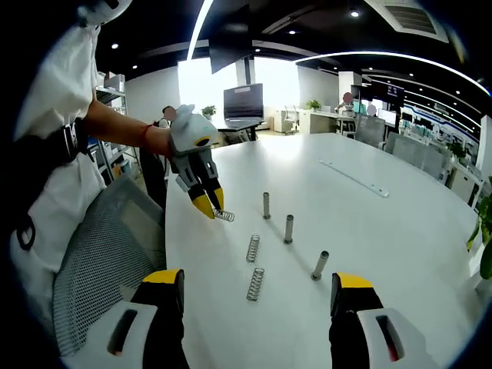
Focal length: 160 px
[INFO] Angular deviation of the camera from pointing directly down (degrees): 61°
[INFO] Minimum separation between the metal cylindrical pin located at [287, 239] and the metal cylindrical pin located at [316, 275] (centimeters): 7.6 cm
